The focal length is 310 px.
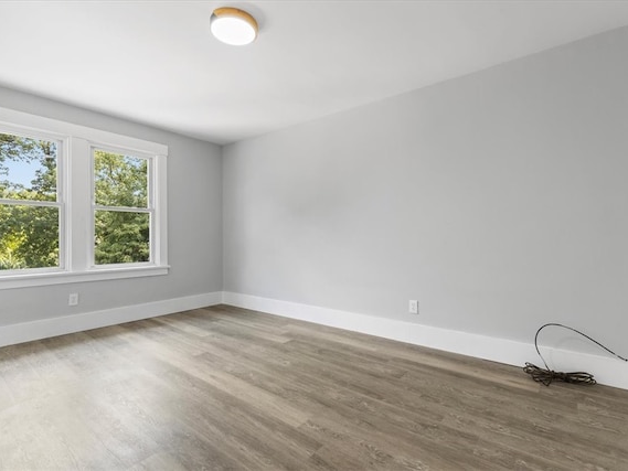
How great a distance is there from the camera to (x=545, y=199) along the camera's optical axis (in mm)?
2366

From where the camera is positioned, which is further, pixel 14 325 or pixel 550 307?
pixel 14 325

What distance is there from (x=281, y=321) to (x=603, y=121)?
3.46m

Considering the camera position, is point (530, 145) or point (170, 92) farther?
point (170, 92)

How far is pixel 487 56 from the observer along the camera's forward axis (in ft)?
8.04

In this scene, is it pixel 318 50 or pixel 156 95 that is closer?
pixel 318 50

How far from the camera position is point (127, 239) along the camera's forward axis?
12.9ft

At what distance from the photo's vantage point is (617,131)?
6.95ft

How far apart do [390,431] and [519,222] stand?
6.19 feet

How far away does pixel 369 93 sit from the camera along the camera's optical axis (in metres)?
3.08

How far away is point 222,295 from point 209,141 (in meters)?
2.37

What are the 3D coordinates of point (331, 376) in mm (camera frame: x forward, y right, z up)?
(2310, 132, -1060)

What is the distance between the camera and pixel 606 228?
2153mm

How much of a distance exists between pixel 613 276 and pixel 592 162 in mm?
812

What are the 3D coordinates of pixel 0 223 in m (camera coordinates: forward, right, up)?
(3.00, -3.05, 0.12)

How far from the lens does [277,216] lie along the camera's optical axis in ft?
13.6

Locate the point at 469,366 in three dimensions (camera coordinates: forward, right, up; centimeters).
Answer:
(245, 124, -105)

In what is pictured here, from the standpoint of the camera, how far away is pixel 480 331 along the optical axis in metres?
2.64

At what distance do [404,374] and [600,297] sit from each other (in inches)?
58.5

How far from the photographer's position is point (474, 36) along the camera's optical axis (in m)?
2.21

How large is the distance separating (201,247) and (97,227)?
1331 mm
